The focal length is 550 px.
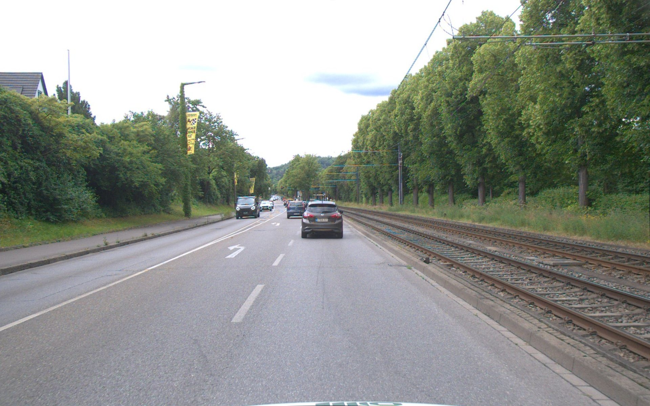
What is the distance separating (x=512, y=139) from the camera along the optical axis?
33.9m

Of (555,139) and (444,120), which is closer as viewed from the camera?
(555,139)

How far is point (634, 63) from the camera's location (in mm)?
19664

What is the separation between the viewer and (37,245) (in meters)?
19.6

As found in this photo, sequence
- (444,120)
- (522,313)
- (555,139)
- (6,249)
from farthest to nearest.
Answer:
1. (444,120)
2. (555,139)
3. (6,249)
4. (522,313)

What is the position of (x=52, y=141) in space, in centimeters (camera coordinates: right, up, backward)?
(-1280, 256, -2519)

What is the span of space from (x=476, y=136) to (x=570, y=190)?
13186mm

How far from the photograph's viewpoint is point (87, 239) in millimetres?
22876

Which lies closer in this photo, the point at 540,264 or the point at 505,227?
the point at 540,264

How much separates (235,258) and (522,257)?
7.95m

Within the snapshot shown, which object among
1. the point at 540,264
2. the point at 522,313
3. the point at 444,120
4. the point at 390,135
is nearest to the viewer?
the point at 522,313

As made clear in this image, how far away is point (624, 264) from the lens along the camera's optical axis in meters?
12.7

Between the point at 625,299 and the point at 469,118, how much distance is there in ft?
122

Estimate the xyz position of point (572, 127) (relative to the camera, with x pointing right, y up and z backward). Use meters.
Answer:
(12.13, 3.48, -27.37)

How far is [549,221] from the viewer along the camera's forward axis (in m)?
25.9

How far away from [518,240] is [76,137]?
19.8 meters

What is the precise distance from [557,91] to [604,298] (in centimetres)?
1947

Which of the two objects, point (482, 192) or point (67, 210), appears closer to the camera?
point (67, 210)

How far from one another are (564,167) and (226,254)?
24.7m

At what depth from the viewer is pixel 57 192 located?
79.7 feet

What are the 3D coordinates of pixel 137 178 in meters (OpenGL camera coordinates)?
(-11.22, 1.19, -31.83)

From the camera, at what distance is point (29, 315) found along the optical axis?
25.5ft

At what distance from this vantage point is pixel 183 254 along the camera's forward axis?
16.3 meters
